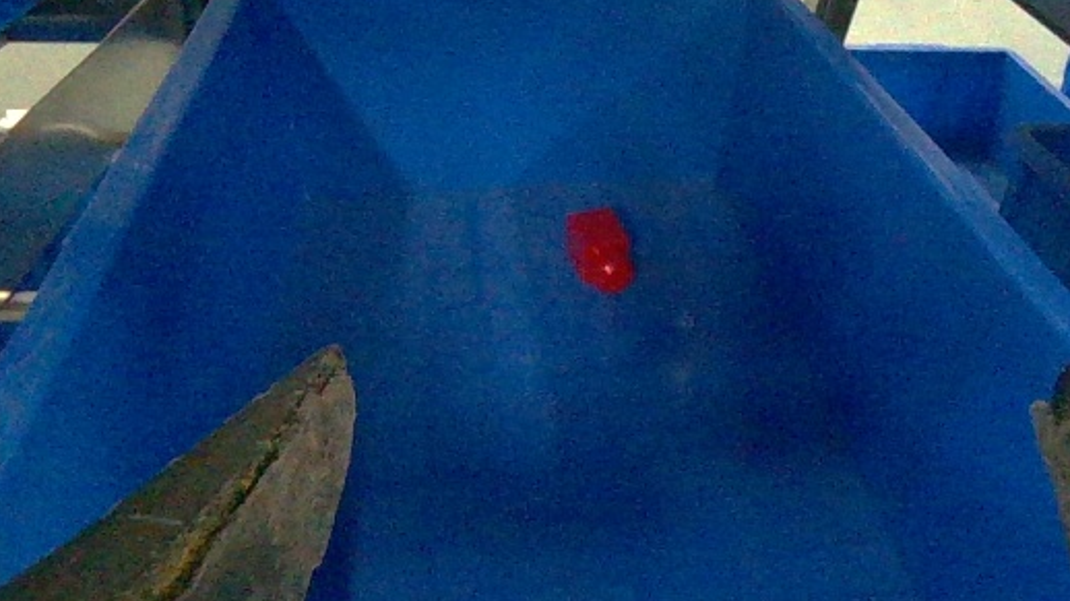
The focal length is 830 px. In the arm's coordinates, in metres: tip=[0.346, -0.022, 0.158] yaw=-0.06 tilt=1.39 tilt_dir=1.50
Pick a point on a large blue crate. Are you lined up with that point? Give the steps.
Large blue crate: pixel (759, 459)
Where the gripper would land, going straight down: below the image
Offset right in the image ~ 0.085 m
Offset up in the image ~ 0.183 m
Image right, in the arm's axes = (cos(yaw), sin(yaw)) = (cos(-0.06), sin(-0.06)) = (0.998, -0.060)
Image up, in the arm's axes = (-sin(yaw), cos(yaw)) = (0.060, 0.998)
Move = offset right * image right + offset up * image up = 0.085 * (0.998, -0.060) + 0.183 * (0.060, 0.998) = (0.096, 0.178) m
New position = tip + move = (0.346, -0.022) + (0.096, 0.178) = (0.442, 0.156) m
Length of the move = sqrt(0.096**2 + 0.178**2) = 0.202 m
Lined up (within 0.02 m)? 0.202 >= 0.02, so no
